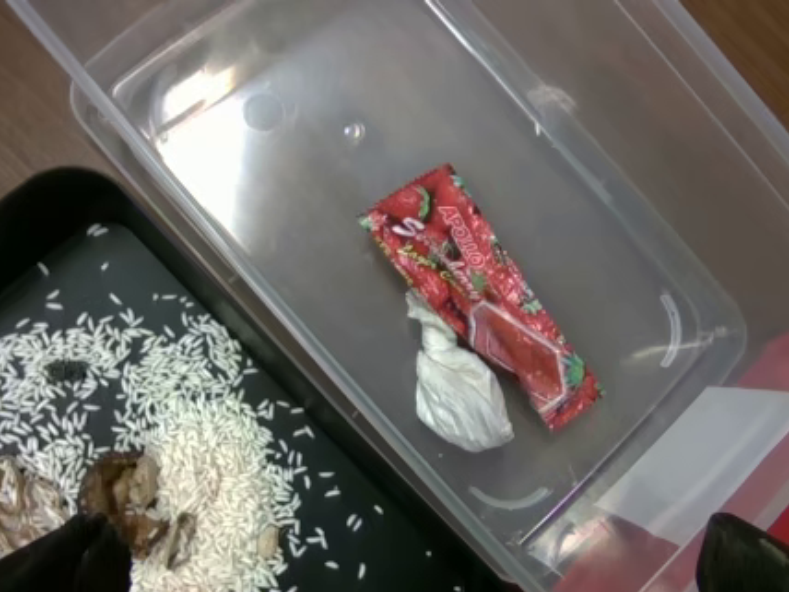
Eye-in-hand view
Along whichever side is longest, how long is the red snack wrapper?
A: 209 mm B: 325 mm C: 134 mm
C
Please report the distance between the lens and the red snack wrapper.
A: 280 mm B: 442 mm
A
